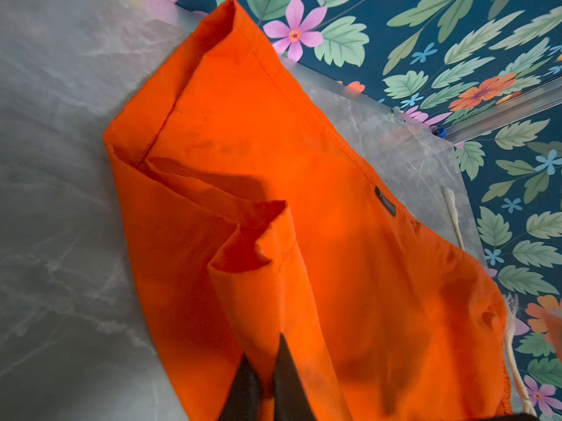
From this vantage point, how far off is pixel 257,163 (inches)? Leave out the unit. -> 6.5
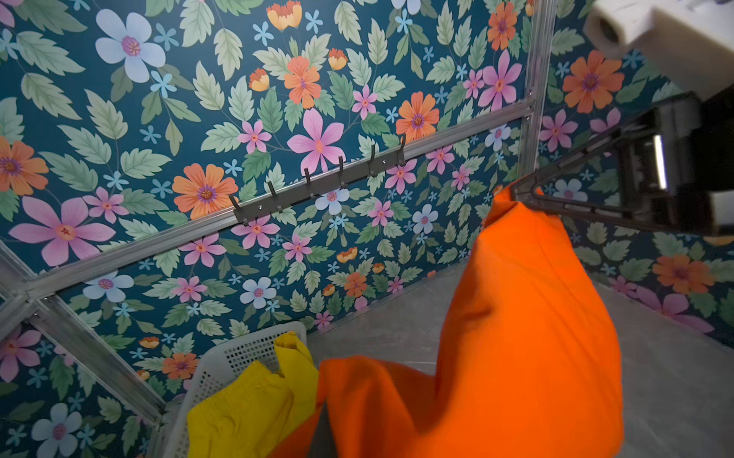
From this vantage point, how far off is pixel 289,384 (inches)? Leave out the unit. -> 22.4
